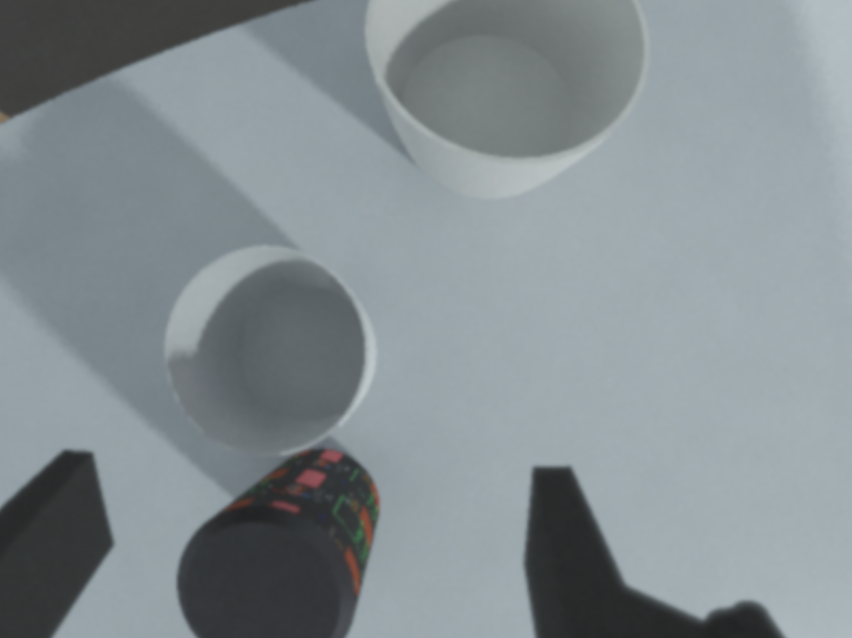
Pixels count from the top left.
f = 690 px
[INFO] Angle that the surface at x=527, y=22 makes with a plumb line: 7 deg
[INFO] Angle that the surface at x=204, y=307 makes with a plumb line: 1 deg
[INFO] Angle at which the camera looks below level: 87 deg
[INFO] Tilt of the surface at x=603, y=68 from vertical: 6 deg
